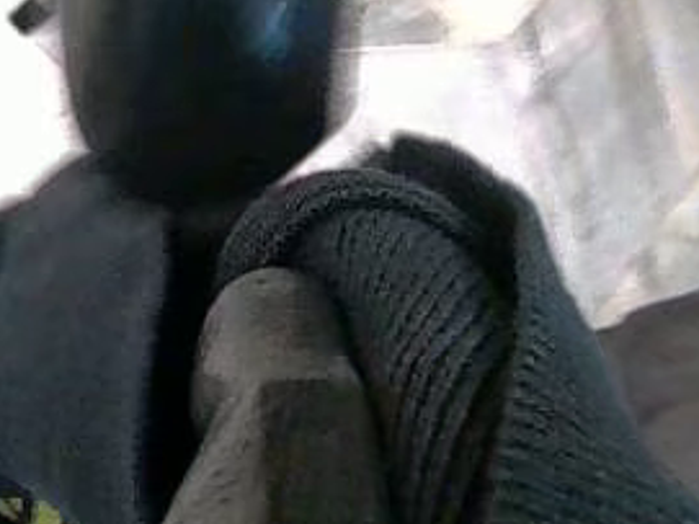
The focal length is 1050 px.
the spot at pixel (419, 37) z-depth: 1004 millimetres.
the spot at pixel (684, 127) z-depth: 1200 millimetres.
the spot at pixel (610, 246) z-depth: 1105 millimetres.
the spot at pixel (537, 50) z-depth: 1091 millimetres.
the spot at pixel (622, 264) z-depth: 1113 millimetres.
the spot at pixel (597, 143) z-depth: 1117 millimetres.
